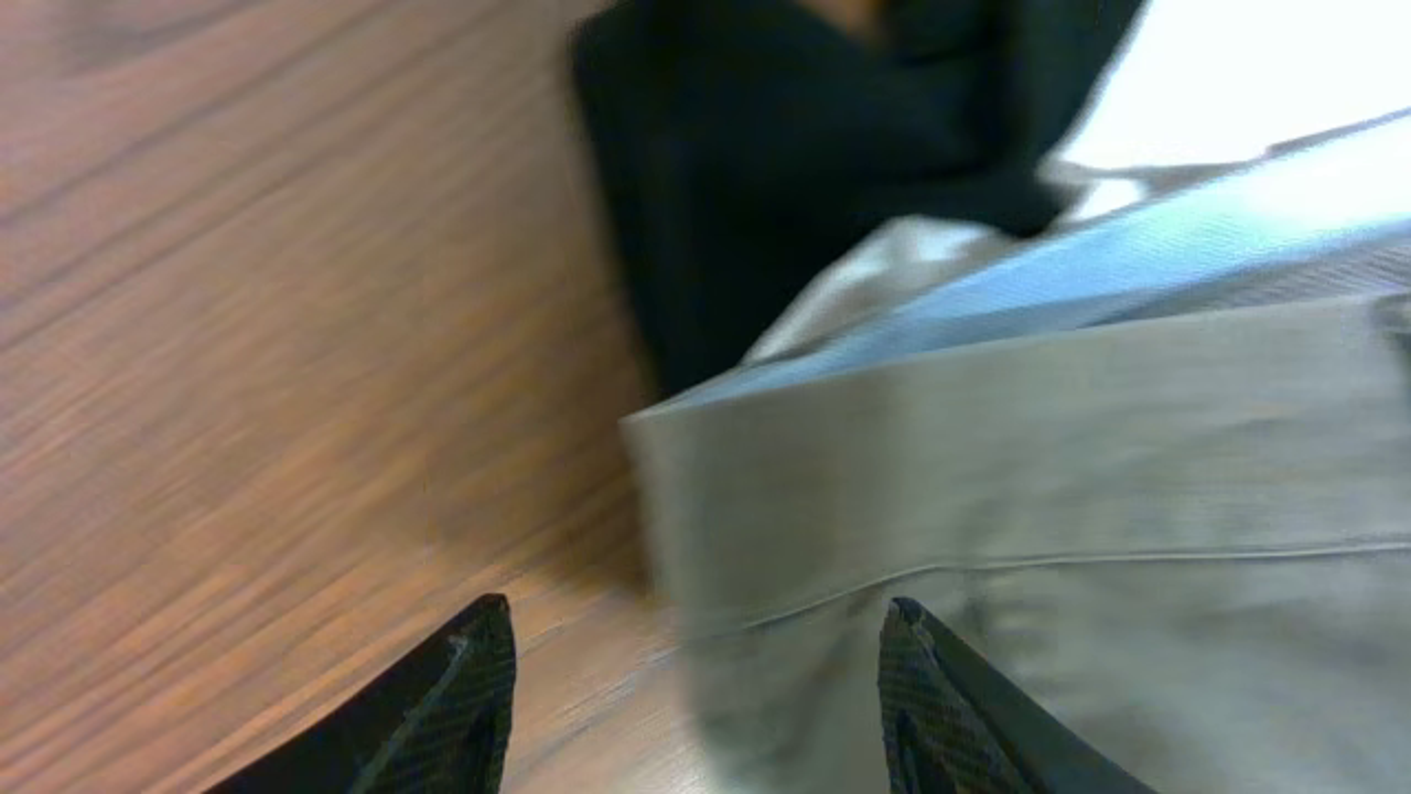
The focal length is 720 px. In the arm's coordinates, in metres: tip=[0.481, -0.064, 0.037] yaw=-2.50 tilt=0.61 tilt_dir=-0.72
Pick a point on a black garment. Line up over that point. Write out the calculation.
Black garment: pixel (781, 135)
Where the gripper would land: (732, 612)
Offset right in the picture: about 0.011 m
Offset up in the picture: about 0.097 m
Picture right, in the arm's axes = (cos(yaw), sin(yaw)) = (cos(-2.50), sin(-2.50)) = (-0.801, -0.598)
Picture up, in the arm's axes = (-sin(yaw), cos(yaw)) = (0.598, -0.801)
Move = offset right * picture right + offset up * picture up = 0.011 * (-0.801, -0.598) + 0.097 * (0.598, -0.801) = (0.049, -0.084) m
Target = tip + move = (0.481, -0.064) + (0.049, -0.084) = (0.530, -0.148) m
Distance to move = sqrt(0.049^2 + (-0.084)^2) = 0.097 m
Already lined up (within 0.02 m)? 0.097 >= 0.02, so no
